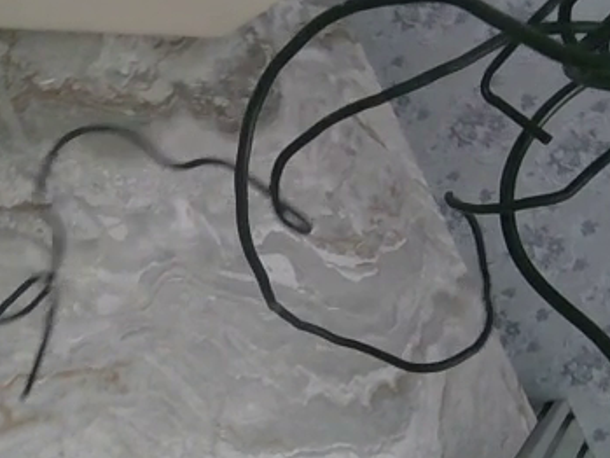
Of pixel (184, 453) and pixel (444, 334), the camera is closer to pixel (184, 453).
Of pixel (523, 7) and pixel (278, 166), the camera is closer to pixel (278, 166).
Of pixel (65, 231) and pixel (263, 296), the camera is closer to pixel (65, 231).
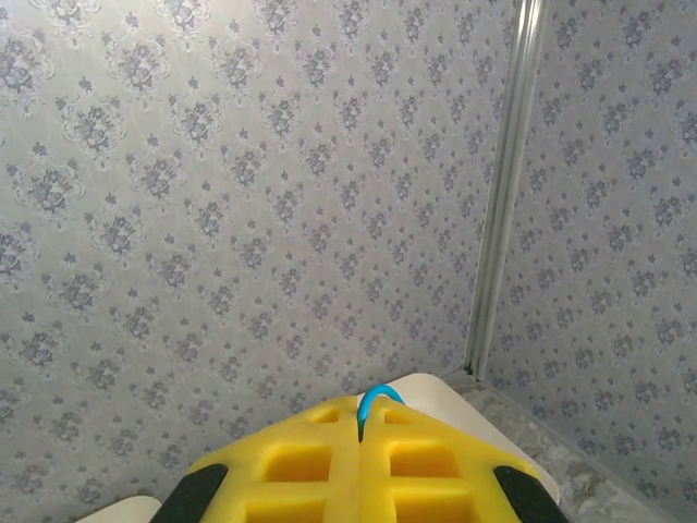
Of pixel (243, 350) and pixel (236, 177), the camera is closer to pixel (236, 177).
